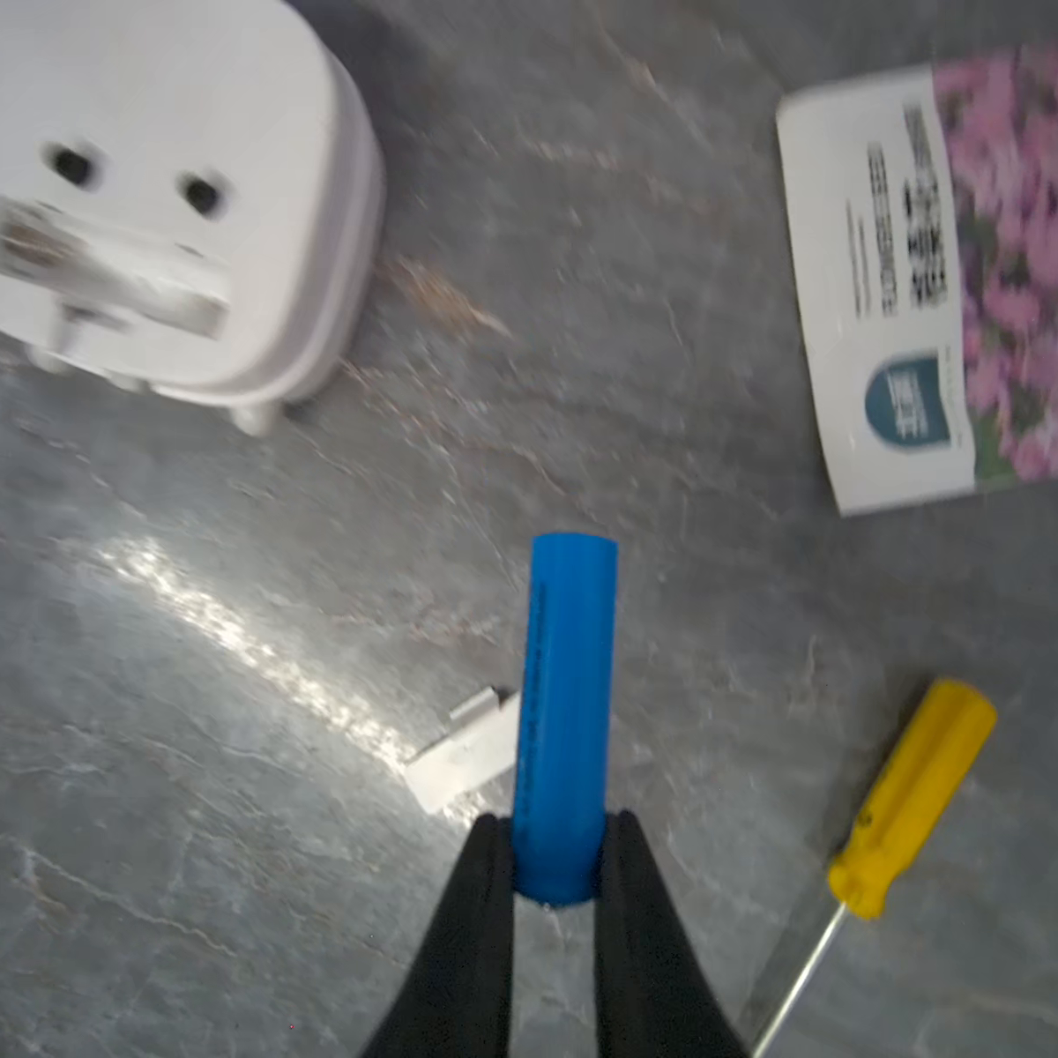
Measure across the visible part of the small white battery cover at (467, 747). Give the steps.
Physical size ≈ 2.1 cm
Edges: (450, 720), (489, 781)
Size in the image = √((489 - 450)² + (781 - 720)²) = 72 px
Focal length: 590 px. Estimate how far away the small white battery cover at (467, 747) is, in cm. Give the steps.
Distance = focal length · physical size / size in the image = 590 · 2.1 / 72 = 17.2 cm
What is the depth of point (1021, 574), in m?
0.178
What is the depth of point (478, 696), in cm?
18.1
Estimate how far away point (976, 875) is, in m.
0.184
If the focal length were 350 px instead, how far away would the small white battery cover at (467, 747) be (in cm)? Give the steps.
Distance = focal length · physical size / size in the image = 350 · 2.1 / 72 = 10.2 cm
